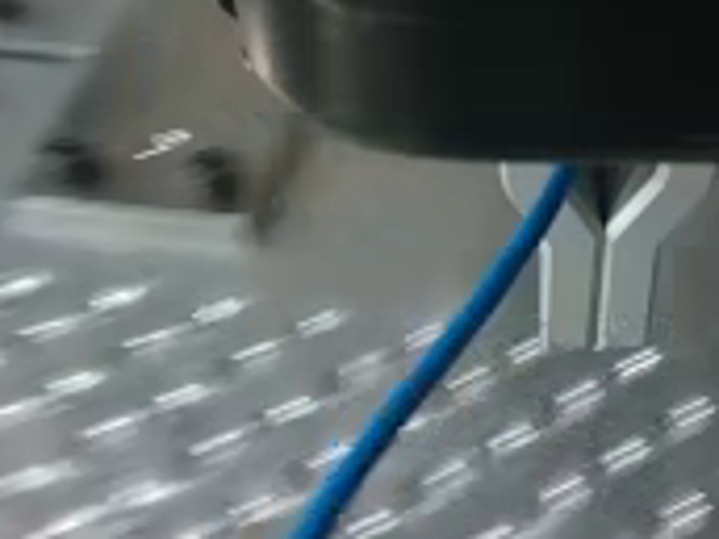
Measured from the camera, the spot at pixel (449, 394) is 0.23 m away.
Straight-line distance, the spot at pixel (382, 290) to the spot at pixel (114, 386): 0.05 m.
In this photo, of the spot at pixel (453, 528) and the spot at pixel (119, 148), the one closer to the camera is the spot at pixel (453, 528).
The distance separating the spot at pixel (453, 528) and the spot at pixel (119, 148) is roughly 0.11 m.
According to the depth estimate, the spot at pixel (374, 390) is 0.23 m from the camera.
